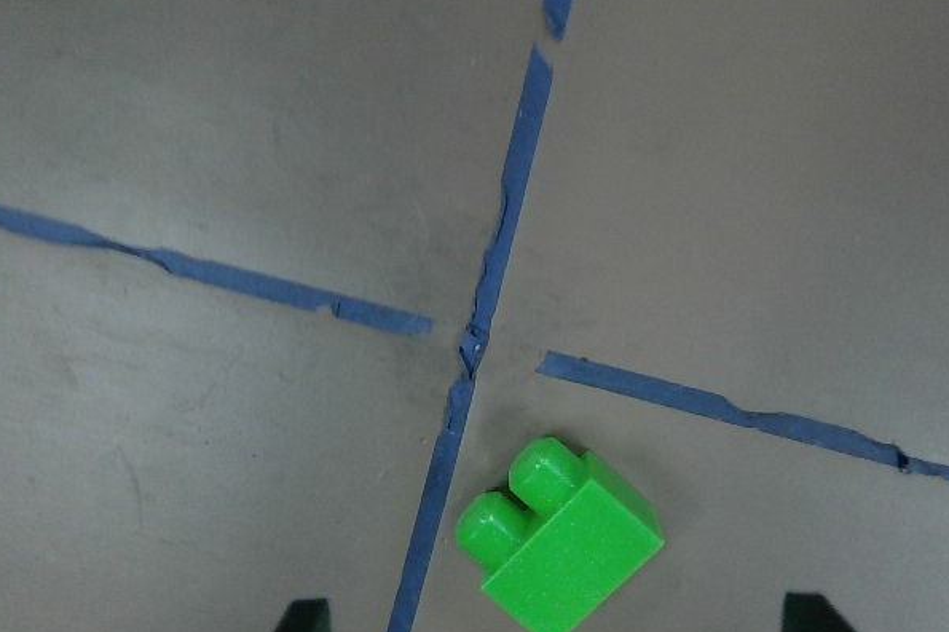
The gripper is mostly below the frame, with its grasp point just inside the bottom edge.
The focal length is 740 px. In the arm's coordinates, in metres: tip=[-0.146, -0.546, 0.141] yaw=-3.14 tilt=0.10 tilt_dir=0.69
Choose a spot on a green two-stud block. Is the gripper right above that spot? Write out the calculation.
Green two-stud block: pixel (555, 553)
Spot straight below the gripper: (556, 451)
Gap right in the picture ~ 0.000 m
Gap up in the picture ~ -0.036 m
Picture right, in the arm's axes = (cos(yaw), sin(yaw)) = (cos(-3.14), sin(-3.14)) = (-1.000, -0.002)
Picture up, in the arm's axes = (-sin(yaw), cos(yaw)) = (0.002, -1.000)
Move = gap right * picture right + gap up * picture up = 0.000 * (-1.000, -0.002) + (-0.036) * (0.002, -1.000) = (0.000, 0.036) m
Goal = tip + move = (-0.146, -0.546) + (0.000, 0.036) = (-0.146, -0.510) m
Distance to move = sqrt(0.000**2 + 0.036**2) = 0.036 m
Lined up (within 0.02 m)? 0.036 >= 0.02, so no
